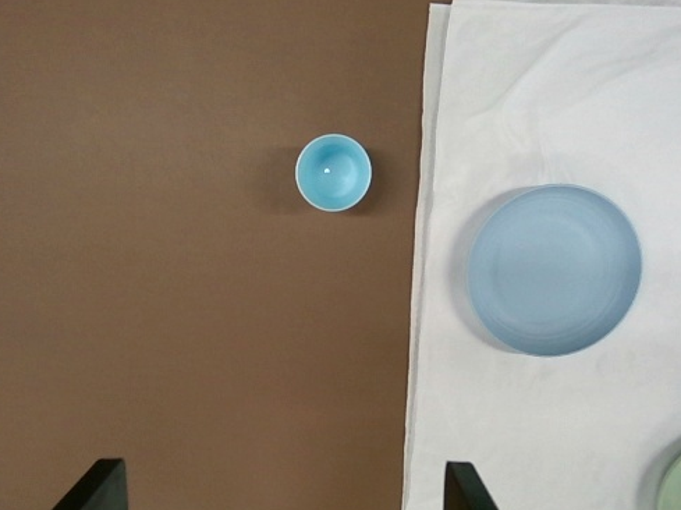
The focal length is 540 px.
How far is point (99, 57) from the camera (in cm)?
60.7
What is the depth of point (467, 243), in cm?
62.6
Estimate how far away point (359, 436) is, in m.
0.657
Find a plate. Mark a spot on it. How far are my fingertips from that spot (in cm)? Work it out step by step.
Where the fingertips would meet: at (285, 493), depth ≈ 16.4 cm
Plate: at (554, 269), depth ≈ 62.3 cm
Ahead = object depth - fingertip depth = 62.3 - 16.4 = 45.9 cm
Right of the fingertips ≈ 28.4 cm
Down from the fingertips ≈ -8.5 cm
Distance = √(ahead² + right² + down²) = √(45.9² + 28.4² + (-8.5)²) = 54.6 cm
